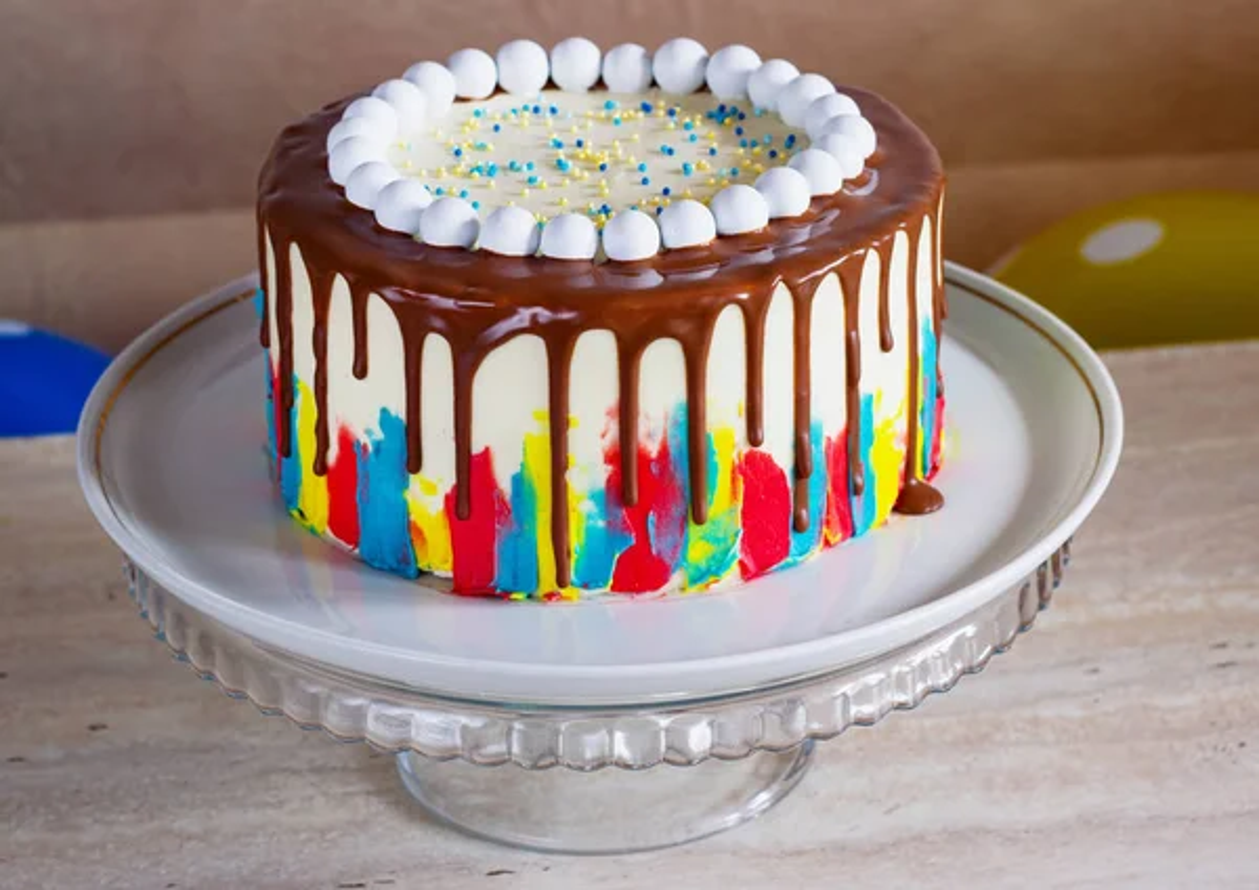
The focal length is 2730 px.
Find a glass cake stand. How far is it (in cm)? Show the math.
Location: (601, 662)
Endpoints: (139, 603), (1054, 586)
Apparent size = √((1054 - 139)² + (603 - 586)²) = 915 px
Real size ≈ 26.4 cm
Depth = focal length × real size / apparent size = 2730 × 26.4 / 915 = 78.8 cm
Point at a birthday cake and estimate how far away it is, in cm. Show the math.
Location: (599, 315)
Endpoints: (265, 328), (945, 309)
Apparent size = √((945 - 265)² + (328 - 309)²) = 680 px
Real size ≈ 19.8 cm
Depth = focal length × real size / apparent size = 2730 × 19.8 / 680 = 79.5 cm
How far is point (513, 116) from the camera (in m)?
0.887
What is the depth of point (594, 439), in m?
0.773
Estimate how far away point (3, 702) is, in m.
0.886
